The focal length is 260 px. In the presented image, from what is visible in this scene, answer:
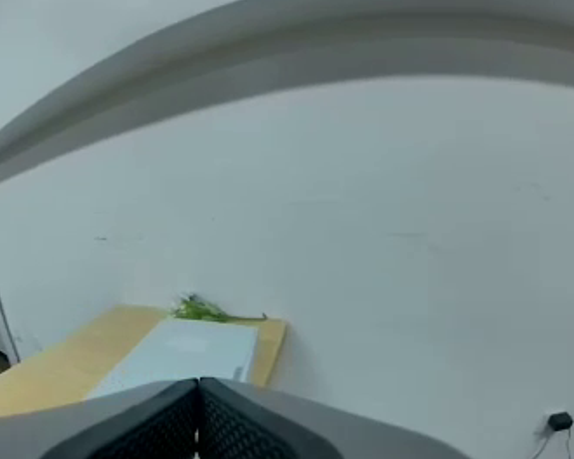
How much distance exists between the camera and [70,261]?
0.791 metres

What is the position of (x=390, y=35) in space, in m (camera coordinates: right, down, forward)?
(0.258, -0.434, 0.549)

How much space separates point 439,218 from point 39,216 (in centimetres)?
138.2

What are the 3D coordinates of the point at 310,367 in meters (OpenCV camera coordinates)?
(0.080, 0.377, 0.691)

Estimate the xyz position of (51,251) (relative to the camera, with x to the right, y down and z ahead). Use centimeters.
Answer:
(-96.6, 7.5, 80.5)

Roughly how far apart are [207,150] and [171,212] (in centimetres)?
20.5

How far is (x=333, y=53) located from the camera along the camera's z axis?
574mm

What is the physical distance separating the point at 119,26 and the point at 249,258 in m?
0.670

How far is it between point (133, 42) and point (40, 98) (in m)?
0.388

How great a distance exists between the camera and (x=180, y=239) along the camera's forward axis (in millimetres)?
697

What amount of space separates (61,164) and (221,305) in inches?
31.33

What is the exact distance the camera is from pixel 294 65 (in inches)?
23.20

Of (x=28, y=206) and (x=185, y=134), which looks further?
(x=28, y=206)

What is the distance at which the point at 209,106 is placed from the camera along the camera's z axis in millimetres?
630

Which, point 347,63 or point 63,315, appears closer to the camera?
point 347,63

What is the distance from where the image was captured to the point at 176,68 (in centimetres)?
62.4

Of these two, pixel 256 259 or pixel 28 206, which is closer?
pixel 256 259

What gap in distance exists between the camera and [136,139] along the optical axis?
2.210ft

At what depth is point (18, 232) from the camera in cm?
83.4

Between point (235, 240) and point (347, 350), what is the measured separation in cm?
41.0

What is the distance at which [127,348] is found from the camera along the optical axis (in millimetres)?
521
